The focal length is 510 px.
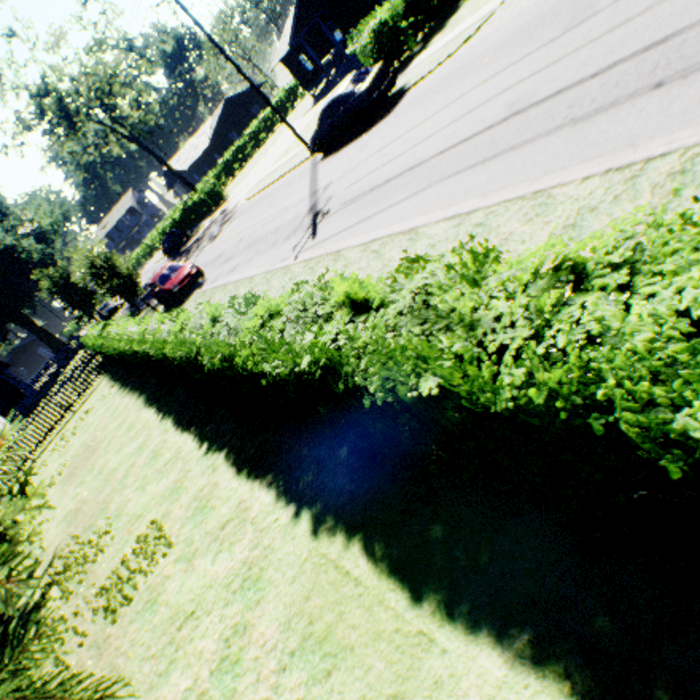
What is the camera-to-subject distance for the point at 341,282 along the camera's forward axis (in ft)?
15.9

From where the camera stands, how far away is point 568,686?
3232 mm

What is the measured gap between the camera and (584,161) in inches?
282

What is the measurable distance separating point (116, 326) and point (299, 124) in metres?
28.3

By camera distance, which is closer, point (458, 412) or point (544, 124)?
point (458, 412)

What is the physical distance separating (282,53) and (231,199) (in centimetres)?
1416

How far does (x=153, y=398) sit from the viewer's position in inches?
603

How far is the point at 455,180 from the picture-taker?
9870 mm

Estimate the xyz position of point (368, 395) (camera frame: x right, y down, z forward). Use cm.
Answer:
(13, 37, 426)

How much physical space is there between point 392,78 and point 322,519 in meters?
18.1

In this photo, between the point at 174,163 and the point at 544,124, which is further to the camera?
the point at 174,163

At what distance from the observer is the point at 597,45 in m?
9.42

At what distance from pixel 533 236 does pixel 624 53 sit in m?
4.23

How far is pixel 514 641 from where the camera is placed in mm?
3600

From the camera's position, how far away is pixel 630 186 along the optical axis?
5921 mm

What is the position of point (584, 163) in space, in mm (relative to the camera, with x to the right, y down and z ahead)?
(3050, -2480, 7143)

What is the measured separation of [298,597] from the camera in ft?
17.2

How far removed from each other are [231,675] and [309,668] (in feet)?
3.77

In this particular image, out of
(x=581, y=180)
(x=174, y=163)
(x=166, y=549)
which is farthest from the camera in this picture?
(x=174, y=163)

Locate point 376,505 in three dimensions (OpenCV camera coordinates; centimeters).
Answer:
(24, 162, 540)

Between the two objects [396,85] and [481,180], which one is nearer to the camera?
[481,180]

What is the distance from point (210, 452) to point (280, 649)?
4.94 metres

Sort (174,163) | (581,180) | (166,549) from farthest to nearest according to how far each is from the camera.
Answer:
1. (174,163)
2. (166,549)
3. (581,180)
